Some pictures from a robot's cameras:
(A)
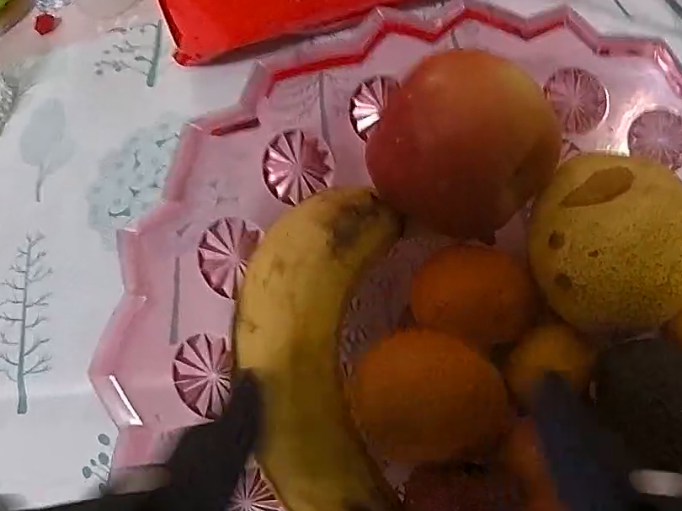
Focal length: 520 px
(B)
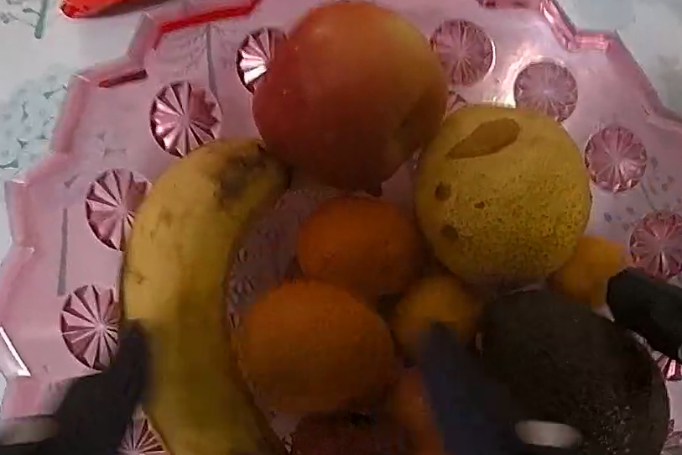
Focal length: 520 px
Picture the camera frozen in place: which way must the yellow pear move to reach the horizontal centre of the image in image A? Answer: left
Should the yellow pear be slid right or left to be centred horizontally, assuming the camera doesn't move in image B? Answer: left
